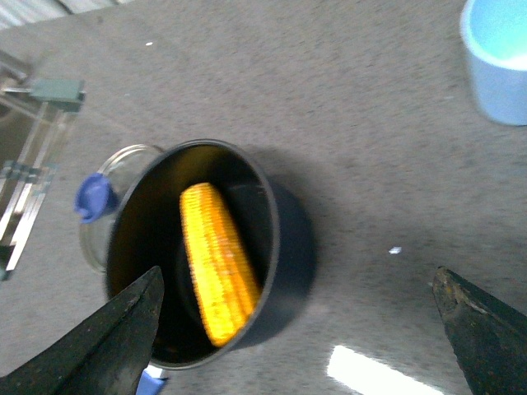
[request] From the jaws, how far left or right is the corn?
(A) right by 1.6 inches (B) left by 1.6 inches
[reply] B
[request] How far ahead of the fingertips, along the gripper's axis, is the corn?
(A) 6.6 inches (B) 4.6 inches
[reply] B
